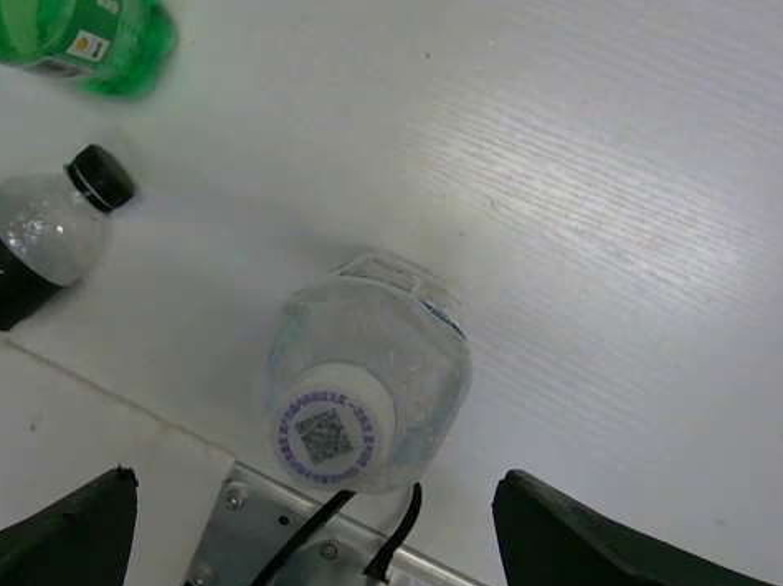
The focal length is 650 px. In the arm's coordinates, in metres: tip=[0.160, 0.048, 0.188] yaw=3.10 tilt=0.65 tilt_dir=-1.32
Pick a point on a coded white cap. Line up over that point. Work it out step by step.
Coded white cap: pixel (334, 421)
Spot straight below the gripper: (323, 466)
Gap right in the image ≈ 0.003 m
Gap up in the image ≈ 0.011 m
Image right, in the arm's axes = (cos(yaw), sin(yaw)) = (cos(3.10), sin(3.10)) = (-0.999, 0.042)
Image up, in the arm's axes = (-sin(yaw), cos(yaw)) = (-0.042, -0.999)
Move = gap right · image right + gap up · image up = 0.003 · (-0.999, 0.042) + 0.011 · (-0.042, -0.999) = (-0.003, -0.011) m
Goal = tip + move = (0.160, 0.048) + (-0.003, -0.011) = (0.157, 0.037) m
Length of the move = √((-0.003)² + (-0.011)²) = 0.011 m
Lined up already (within 0.02 m)? 0.011 < 0.02, so yes
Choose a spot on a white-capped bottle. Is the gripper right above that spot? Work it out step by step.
White-capped bottle: pixel (367, 373)
Spot straight below the gripper: (323, 466)
Gap right in the image ≈ 0.008 m
Gap up in the image ≈ 0.019 m
Image right, in the arm's axes = (cos(yaw), sin(yaw)) = (cos(3.10), sin(3.10)) = (-0.999, 0.042)
Image up, in the arm's axes = (-sin(yaw), cos(yaw)) = (-0.042, -0.999)
Move = gap right · image right + gap up · image up = 0.008 · (-0.999, 0.042) + 0.019 · (-0.042, -0.999) = (-0.009, -0.019) m
Goal = tip + move = (0.160, 0.048) + (-0.009, -0.019) = (0.151, 0.029) m
Length of the move = √((-0.009)² + (-0.019)²) = 0.021 m
Lined up (within 0.02 m)? 0.021 ≥ 0.02, so no
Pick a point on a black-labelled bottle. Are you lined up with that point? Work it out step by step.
Black-labelled bottle: pixel (25, 240)
Spot straight below the gripper: (323, 466)
Gap right in the image ≈ -0.178 m
Gap up in the image ≈ 0.053 m
Image right, in the arm's axes = (cos(yaw), sin(yaw)) = (cos(3.10), sin(3.10)) = (-0.999, 0.042)
Image up, in the arm's axes = (-sin(yaw), cos(yaw)) = (-0.042, -0.999)
Move = gap right · image right + gap up · image up = -0.178 · (-0.999, 0.042) + 0.053 · (-0.042, -0.999) = (0.176, -0.060) m
Goal = tip + move = (0.160, 0.048) + (0.176, -0.060) = (0.336, -0.012) m
Length of the move = √(0.176² + (-0.060)²) = 0.186 m
Lined up (within 0.02 m)? 0.186 ≥ 0.02, so no
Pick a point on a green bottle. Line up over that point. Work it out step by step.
Green bottle: pixel (106, 38)
Spot straight below the gripper: (323, 466)
Gap right in the image ≈ -0.116 m
Gap up in the image ≈ 0.133 m
Image right, in the arm's axes = (cos(yaw), sin(yaw)) = (cos(3.10), sin(3.10)) = (-0.999, 0.042)
Image up, in the arm's axes = (-sin(yaw), cos(yaw)) = (-0.042, -0.999)
Move = gap right · image right + gap up · image up = -0.116 · (-0.999, 0.042) + 0.133 · (-0.042, -0.999) = (0.110, -0.138) m
Goal = tip + move = (0.160, 0.048) + (0.110, -0.138) = (0.270, -0.090) m
Length of the move = √(0.110² + (-0.138)²) = 0.176 m
Lined up already (within 0.02 m)? 0.176 ≥ 0.02, so no
